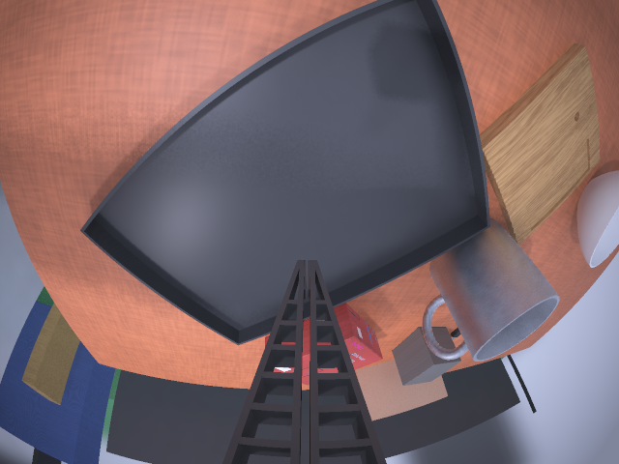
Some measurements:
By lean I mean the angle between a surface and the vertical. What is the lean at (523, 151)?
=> about 90°
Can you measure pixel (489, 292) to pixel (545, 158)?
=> about 12.9 cm
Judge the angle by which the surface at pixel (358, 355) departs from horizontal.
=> about 0°
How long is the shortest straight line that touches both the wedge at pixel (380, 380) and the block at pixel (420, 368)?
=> about 0.6 cm
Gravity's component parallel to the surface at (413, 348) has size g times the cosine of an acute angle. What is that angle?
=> about 0°
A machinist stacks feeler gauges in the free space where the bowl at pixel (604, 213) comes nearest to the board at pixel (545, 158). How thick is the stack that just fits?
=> about 2.3 cm
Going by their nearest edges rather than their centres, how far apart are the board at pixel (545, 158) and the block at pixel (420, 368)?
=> about 16.4 cm
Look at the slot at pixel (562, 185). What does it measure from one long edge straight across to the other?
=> about 5.0 cm
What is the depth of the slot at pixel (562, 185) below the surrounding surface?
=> about 0.3 cm
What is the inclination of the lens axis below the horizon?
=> about 51°
